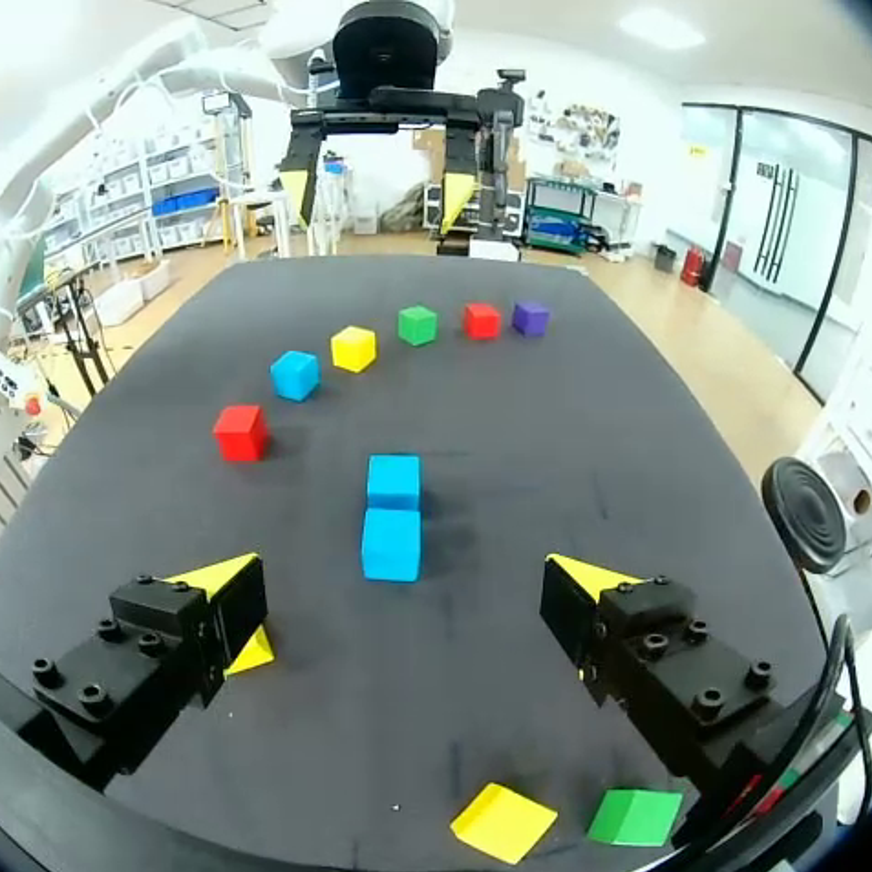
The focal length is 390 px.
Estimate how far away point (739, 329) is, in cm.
257.8
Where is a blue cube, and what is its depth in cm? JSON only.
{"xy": [298, 370], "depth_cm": 31.2}
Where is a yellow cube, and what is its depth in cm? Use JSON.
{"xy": [355, 346], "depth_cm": 34.8}
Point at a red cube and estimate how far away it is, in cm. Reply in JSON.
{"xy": [242, 428], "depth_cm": 25.4}
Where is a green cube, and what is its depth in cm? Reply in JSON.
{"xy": [415, 320], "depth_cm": 38.8}
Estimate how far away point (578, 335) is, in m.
0.442
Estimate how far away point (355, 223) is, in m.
3.809
